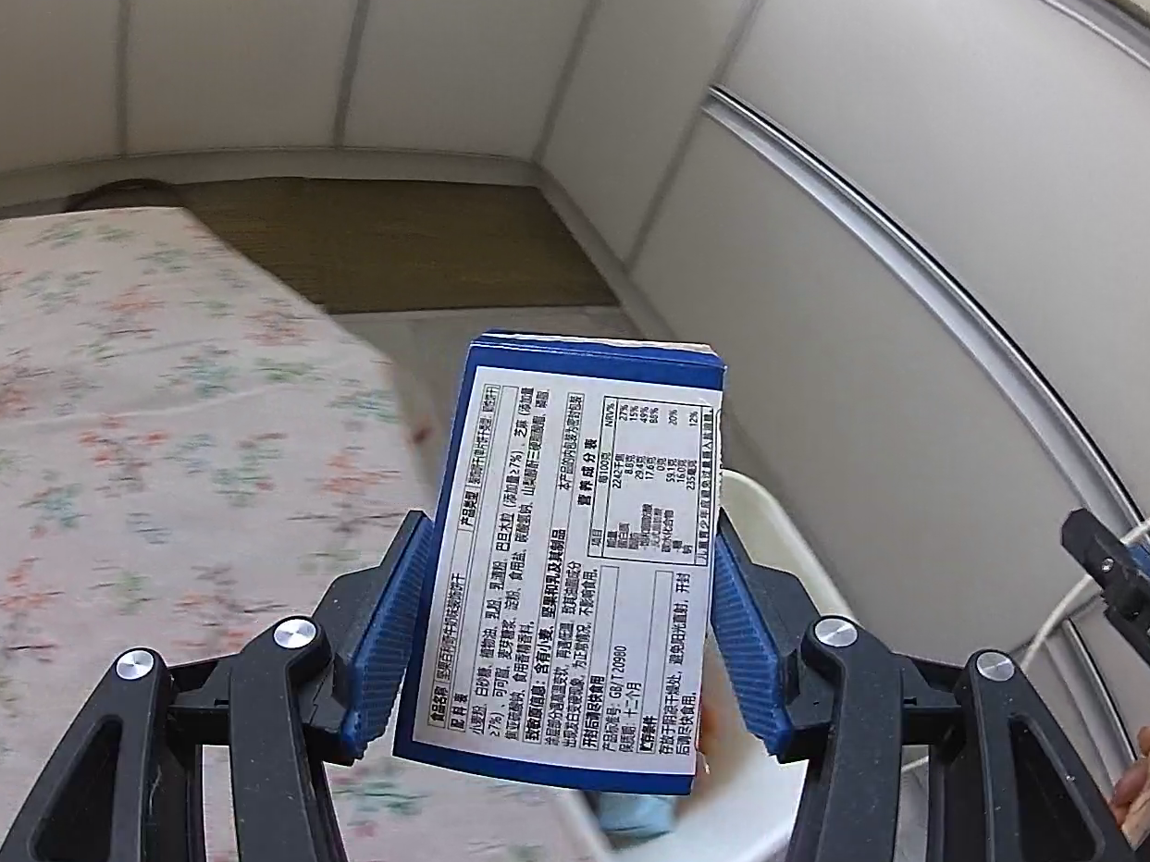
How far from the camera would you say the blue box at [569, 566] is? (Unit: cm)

10.2 centimetres

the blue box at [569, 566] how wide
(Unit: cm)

5.2 centimetres

